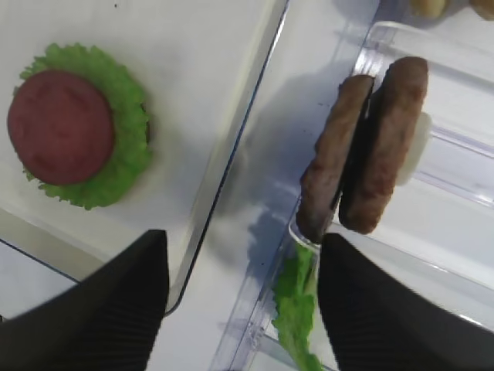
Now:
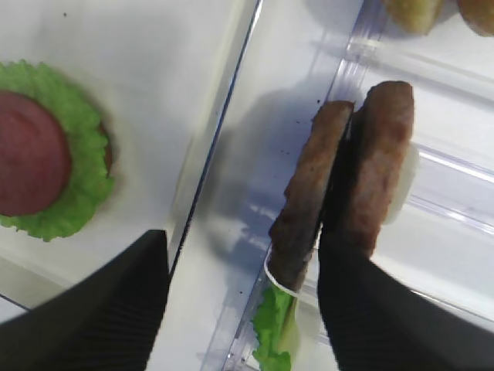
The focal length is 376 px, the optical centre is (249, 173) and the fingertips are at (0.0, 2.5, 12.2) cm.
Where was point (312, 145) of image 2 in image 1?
[339, 106]
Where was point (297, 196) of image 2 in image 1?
[326, 147]
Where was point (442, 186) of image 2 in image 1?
[448, 162]
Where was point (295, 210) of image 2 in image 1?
[324, 159]
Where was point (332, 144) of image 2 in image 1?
[356, 105]
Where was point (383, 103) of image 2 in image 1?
[402, 69]
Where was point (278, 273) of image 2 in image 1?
[305, 224]
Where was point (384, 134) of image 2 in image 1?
[402, 94]
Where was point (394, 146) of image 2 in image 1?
[410, 104]
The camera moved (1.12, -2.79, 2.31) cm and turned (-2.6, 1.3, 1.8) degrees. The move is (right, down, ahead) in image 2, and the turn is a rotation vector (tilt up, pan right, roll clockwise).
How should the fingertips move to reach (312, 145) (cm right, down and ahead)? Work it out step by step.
In image 1: (339, 106)
Lens distortion: small
Corrected for the turn = (339, 106) rotated by (2.6, -1.3, -1.8) degrees = (328, 86)
Shift in y = 86 − 145 = -59 px
Pixels from centre = 86 − 173 = -87 px
Depth = (focal length × move down − pixels from centre × move ahead) / shift = (376 × (-2.79) − (-87) × 2.31) / (-59) = (-1049.04 − (-200.97)) / (-59) = -848.07 / (-59) = 14.4 cm
Right of the camera = (x − centre x) × depth / focal length = (312 − 249) × 14.4 / 376 = 2.4 cm
Down from the camera = (y − centre y) × depth / focal length = (145 − 173) × 14.4 / 376 = -1.1 cm
From the fingertips = (right, down, depth) − fingertips = (2.4, -1.1, 14.4) − (0.0, 2.5, 12.2) = (2.4, -3.6, 2.2) cm
Between the fingers? no
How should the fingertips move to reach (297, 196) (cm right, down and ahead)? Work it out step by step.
In image 1: (326, 147)
Lens distortion: small
Corrected for the turn = (326, 147) rotated by (2.6, -1.3, -1.8) degrees = (316, 128)
Shift in y = 128 − 196 = -68 px
Pixels from centre = 128 − 173 = -45 px
Depth = (focal length × move down − pixels from centre × move ahead) / shift = (376 × (-2.79) − (-45) × 2.31) / (-68) = (-1049.04 − (-103.95)) / (-68) = -945.09 / (-68) = 13.9 cm
Right of the camera = (x − centre x) × depth / focal length = (297 − 249) × 13.9 / 376 = 1.8 cm
Down from the camera = (y − centre y) × depth / focal length = (196 − 173) × 13.9 / 376 = 0.9 cm
From the fingertips = (right, down, depth) − fingertips = (1.8, 0.9, 13.9) − (0.0, 2.5, 12.2) = (1.8, -1.6, 1.7) cm
Between the fingers? no
